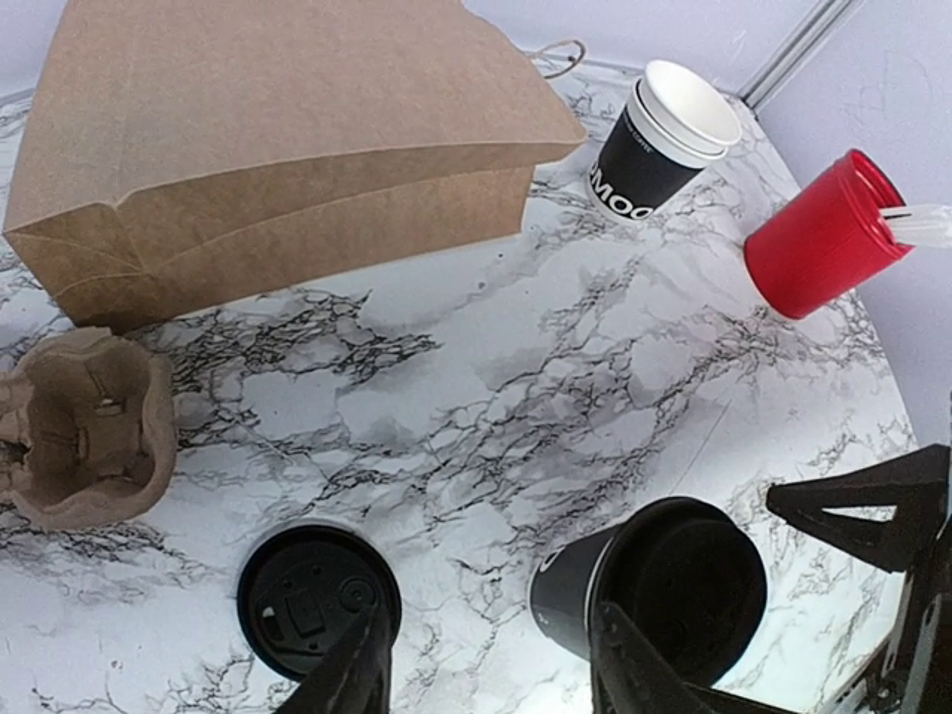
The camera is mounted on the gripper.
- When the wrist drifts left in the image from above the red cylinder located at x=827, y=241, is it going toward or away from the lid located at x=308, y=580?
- toward
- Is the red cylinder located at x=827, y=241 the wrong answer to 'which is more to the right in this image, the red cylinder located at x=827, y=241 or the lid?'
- no
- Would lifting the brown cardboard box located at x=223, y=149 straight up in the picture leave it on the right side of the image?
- no
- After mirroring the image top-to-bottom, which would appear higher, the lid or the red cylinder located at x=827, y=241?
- the lid
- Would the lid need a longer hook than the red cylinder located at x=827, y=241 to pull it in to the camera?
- no
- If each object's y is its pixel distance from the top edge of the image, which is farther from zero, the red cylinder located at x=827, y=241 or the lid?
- the lid
